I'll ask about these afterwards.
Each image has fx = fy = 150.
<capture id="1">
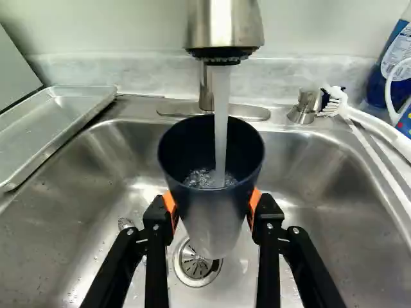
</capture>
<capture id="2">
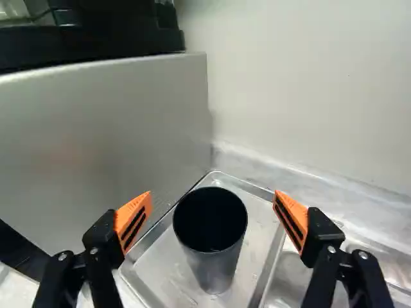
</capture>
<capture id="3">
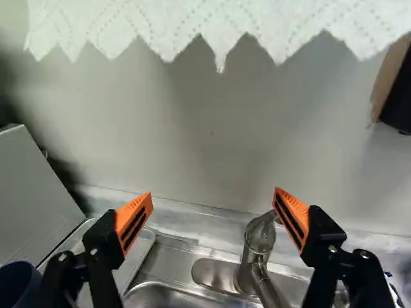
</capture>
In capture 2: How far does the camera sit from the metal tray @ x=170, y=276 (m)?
0.272 metres.
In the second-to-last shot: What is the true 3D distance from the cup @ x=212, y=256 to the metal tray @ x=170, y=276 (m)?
0.180 metres.
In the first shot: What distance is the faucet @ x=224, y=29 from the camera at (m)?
0.084 metres.
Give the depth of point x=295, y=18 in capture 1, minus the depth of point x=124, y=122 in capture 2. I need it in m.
0.095 metres.
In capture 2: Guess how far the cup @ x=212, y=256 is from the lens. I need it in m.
0.152 metres.
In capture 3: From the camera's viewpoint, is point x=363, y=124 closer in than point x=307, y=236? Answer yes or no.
No.
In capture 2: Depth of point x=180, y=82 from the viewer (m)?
0.264 metres.
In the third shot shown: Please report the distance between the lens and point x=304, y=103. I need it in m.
0.229 metres.
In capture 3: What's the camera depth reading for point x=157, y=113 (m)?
0.295 metres.
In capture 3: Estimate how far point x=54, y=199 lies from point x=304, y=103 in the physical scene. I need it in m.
0.570 metres.
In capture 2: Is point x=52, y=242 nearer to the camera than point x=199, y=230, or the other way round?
Point x=52, y=242.
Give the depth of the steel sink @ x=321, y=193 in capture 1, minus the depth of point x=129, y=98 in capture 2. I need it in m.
0.135 metres.
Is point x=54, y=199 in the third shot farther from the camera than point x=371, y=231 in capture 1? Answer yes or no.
Yes.
